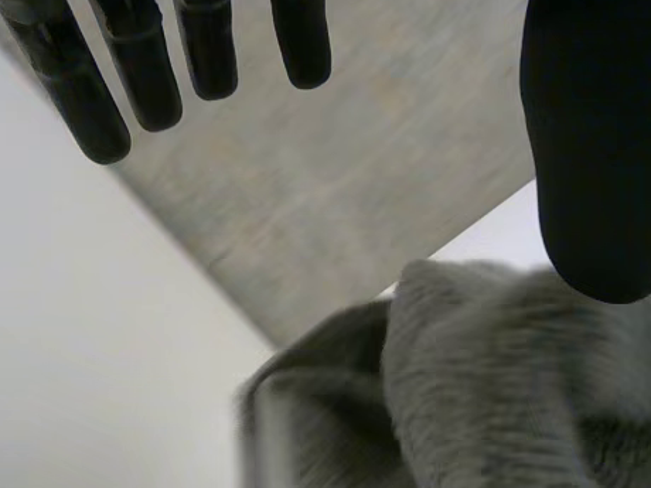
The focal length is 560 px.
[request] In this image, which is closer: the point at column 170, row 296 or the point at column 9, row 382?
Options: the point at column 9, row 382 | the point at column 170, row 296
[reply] the point at column 9, row 382
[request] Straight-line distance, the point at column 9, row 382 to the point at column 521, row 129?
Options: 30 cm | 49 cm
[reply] 49 cm
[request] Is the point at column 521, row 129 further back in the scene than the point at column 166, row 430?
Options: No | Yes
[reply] Yes
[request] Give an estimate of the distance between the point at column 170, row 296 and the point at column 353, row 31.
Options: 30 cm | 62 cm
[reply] 30 cm
